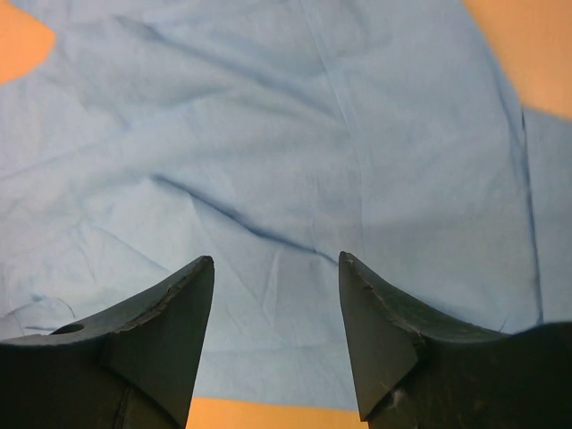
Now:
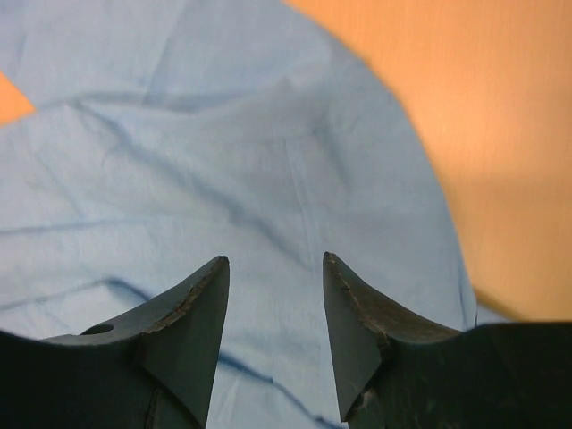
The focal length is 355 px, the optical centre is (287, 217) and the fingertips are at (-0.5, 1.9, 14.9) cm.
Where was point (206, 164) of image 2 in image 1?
[230, 35]
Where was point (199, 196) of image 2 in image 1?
[227, 69]
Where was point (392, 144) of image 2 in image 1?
out of view
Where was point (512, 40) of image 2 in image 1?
out of view
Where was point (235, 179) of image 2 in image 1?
[258, 44]
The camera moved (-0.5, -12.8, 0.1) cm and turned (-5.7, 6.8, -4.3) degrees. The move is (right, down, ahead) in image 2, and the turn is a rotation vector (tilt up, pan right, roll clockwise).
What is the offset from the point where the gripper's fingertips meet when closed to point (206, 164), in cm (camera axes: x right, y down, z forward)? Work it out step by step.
In image 1: (230, 35)
Lens distortion: small
Without the rotation = (230, 35) rotated by (5.7, -6.8, 4.3) degrees = (197, -23)
Disparity in y = -23 - 164 = -187 px
Pixels from centre = -23 - 217 = -240 px
Depth = (focal length · move down - pixels from centre · move ahead) / disparity = (355 · (-12.8) - (-240) · 0.1) / (-187) = (-4544 - (-24)) / (-187) = -4520 / (-187) = 24.2 cm
Right of the camera = (x - centre x) · depth / focal length = (206 - 287) · 24.2 / 355 = -5.5 cm
Down from the camera = (y - centre y) · depth / focal length = (164 - 217) · 24.2 / 355 = -3.6 cm
Offset = (right, down, depth) - fingertips = (-5.5, -3.6, 24.2) - (-0.5, 1.9, 14.9) = (-5.0, -5.5, 9.3) cm
Would closing now pinch that exact spot? no
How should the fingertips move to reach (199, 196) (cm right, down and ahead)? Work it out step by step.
In image 1: (227, 69)
Lens distortion: small
Without the rotation = (227, 69) rotated by (5.7, -6.8, 4.3) degrees = (192, 15)
Disparity in y = 15 - 196 = -181 px
Pixels from centre = 15 - 217 = -202 px
Depth = (focal length · move down - pixels from centre · move ahead) / disparity = (355 · (-12.8) - (-202) · 0.1) / (-181) = (-4544 - (-20.2)) / (-181) = -4523.8 / (-181) = 25.0 cm
Right of the camera = (x - centre x) · depth / focal length = (199 - 287) · 25.0 / 355 = -6.2 cm
Down from the camera = (y - centre y) · depth / focal length = (196 - 217) · 25.0 / 355 = -1.5 cm
Offset = (right, down, depth) - fingertips = (-6.2, -1.5, 25.0) - (-0.5, 1.9, 14.9) = (-5.7, -3.4, 10.1) cm
Would closing now pinch that exact spot? no
